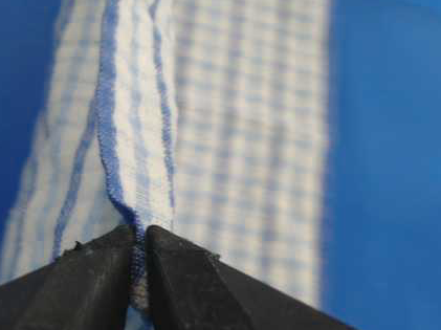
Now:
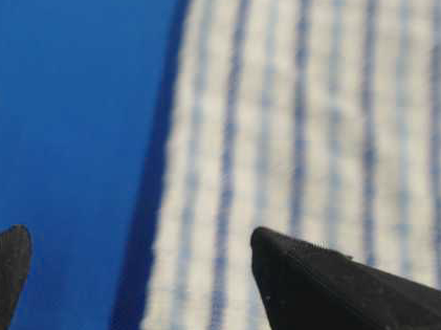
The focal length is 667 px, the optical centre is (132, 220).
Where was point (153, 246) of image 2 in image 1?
hidden
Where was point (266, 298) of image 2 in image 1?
on the gripper
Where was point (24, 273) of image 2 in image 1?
on the gripper
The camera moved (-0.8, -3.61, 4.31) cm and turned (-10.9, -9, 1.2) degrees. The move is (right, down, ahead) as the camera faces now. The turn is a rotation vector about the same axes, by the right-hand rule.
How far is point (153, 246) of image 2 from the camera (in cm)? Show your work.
In image 1: hidden, so can't triangulate
Depth by eye ≈ 23.4 cm
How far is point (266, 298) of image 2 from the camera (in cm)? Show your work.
In image 1: it moves with the camera, so can't triangulate
Depth by eye ≈ 15.4 cm
